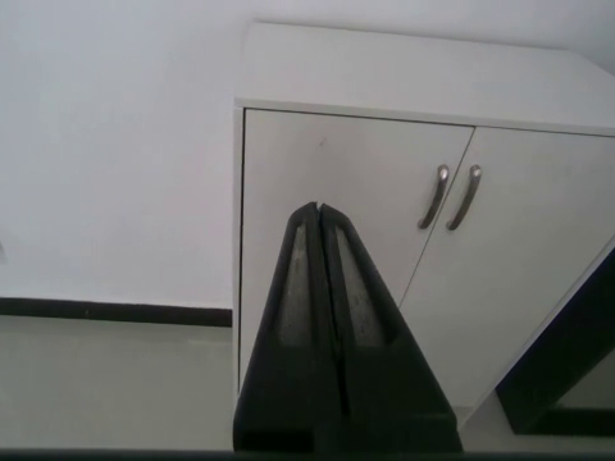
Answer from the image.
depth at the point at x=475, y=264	675 millimeters
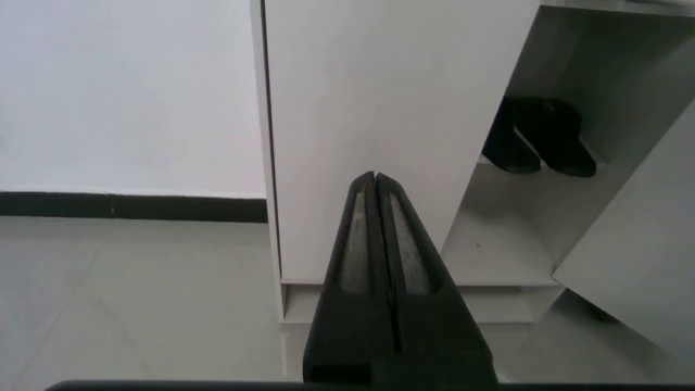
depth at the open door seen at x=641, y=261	567 millimeters
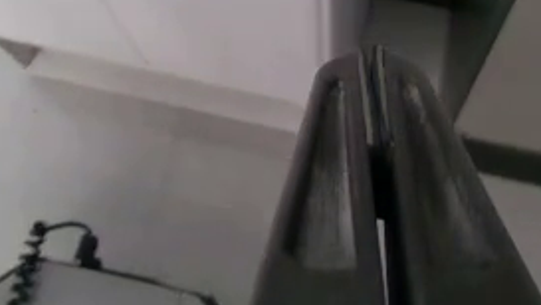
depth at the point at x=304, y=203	95 millimeters
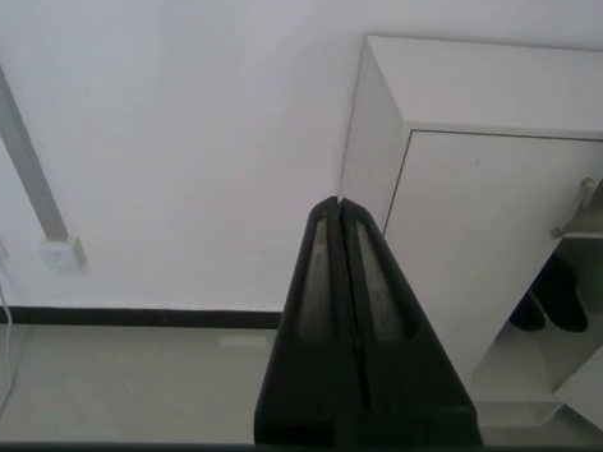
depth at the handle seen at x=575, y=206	573 millimeters
